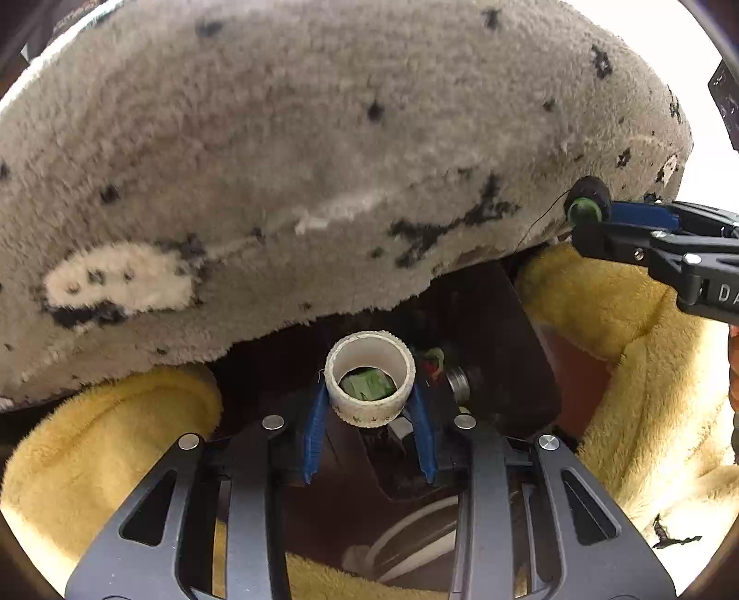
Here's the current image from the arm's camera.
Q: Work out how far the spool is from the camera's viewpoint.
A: Estimated at 4.5 in.
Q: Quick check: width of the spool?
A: Around 1.3 in across.
